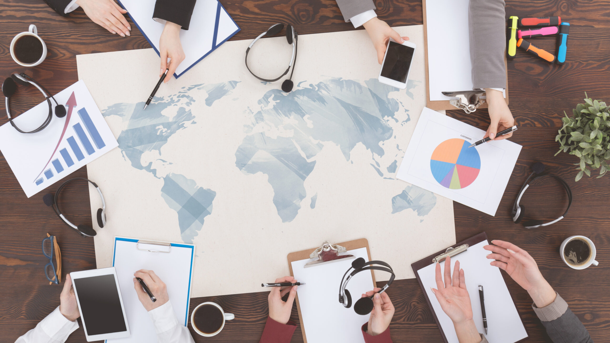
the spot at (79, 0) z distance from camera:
40.2 inches
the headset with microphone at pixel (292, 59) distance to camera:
39.1 inches
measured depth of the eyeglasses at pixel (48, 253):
40.8 inches
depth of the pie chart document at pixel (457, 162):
40.2 inches
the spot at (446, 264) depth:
38.9 inches
